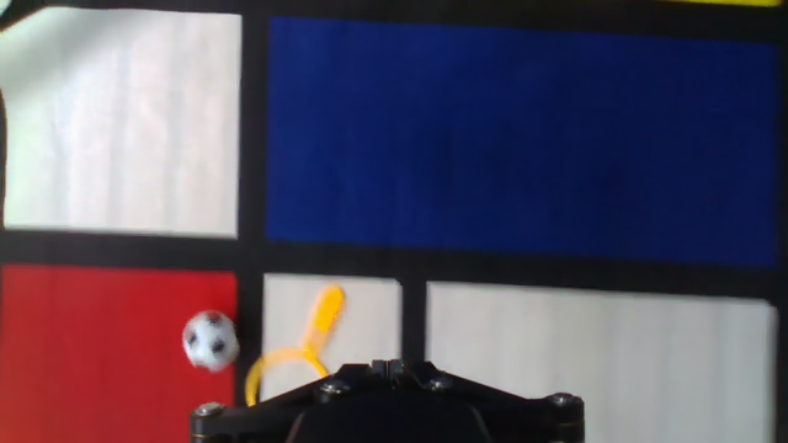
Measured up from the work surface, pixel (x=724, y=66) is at 0.00 m.
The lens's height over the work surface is 0.37 m.
